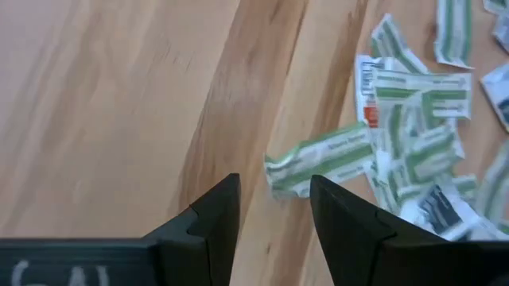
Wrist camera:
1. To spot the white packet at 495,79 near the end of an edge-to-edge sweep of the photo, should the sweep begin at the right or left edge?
Left.
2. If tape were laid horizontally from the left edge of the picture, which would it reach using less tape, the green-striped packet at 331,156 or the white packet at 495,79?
The green-striped packet.
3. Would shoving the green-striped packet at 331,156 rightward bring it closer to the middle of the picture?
No.
